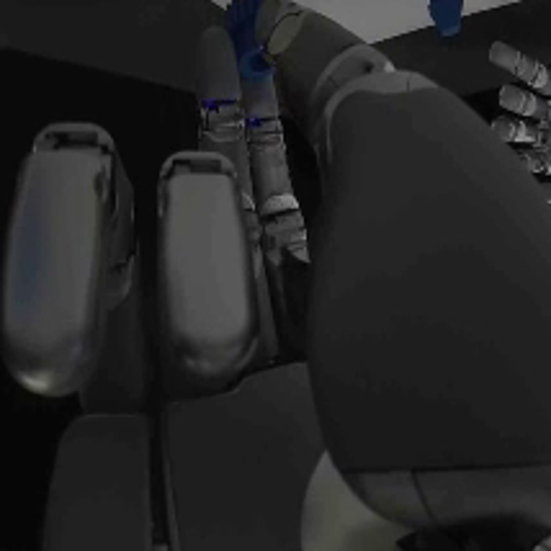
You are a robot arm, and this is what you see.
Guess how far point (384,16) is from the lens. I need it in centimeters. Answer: Approx. 19.4 cm.
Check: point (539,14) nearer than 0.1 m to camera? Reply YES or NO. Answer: NO.
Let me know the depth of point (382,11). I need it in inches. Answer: Approx. 7.3 in.
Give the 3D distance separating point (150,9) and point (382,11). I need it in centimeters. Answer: Approx. 14.4 cm.
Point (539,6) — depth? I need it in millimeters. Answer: Approx. 185 mm.
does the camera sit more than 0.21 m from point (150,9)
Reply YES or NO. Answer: NO.
